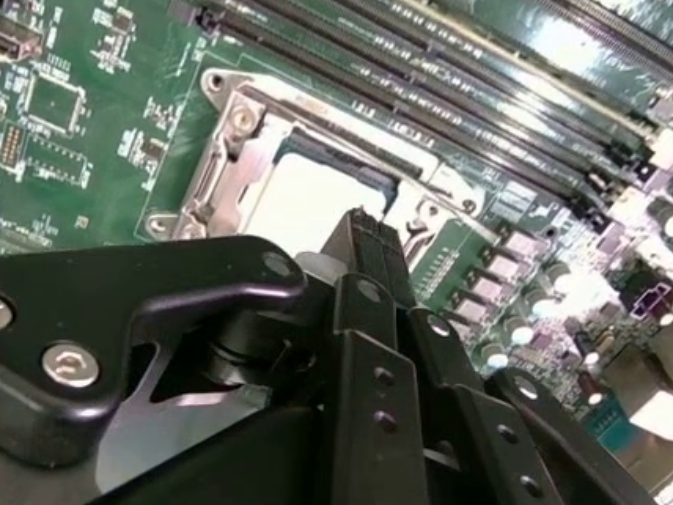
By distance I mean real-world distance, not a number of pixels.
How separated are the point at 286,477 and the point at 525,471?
34 mm

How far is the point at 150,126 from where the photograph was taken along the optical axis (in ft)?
0.669

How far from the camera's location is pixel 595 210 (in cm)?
20.6

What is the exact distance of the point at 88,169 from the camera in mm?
211

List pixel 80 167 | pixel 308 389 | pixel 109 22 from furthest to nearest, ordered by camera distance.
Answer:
1. pixel 80 167
2. pixel 109 22
3. pixel 308 389

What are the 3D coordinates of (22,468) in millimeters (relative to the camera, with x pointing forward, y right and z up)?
(67, -36, -25)

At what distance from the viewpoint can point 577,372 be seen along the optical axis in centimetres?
25.6

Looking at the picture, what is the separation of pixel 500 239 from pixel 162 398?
15.2 cm

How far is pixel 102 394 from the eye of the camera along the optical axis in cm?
7.0

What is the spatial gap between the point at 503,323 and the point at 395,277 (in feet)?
0.379

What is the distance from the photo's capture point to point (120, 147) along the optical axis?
20.7 cm

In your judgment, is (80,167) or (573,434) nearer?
(573,434)

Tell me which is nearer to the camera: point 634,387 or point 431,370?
point 431,370

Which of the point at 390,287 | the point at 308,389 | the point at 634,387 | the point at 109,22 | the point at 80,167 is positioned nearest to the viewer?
the point at 308,389

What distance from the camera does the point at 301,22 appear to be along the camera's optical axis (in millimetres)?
187

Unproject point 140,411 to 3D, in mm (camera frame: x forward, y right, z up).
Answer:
(97, -31, -25)

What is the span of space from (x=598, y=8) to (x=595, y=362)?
0.450 feet

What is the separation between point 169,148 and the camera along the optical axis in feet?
0.682

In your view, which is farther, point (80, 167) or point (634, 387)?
point (634, 387)

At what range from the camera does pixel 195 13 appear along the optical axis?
170mm

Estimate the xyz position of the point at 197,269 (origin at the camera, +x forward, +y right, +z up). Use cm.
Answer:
(10.2, -2.3, -0.3)

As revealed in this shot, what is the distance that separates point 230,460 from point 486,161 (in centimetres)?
15.6
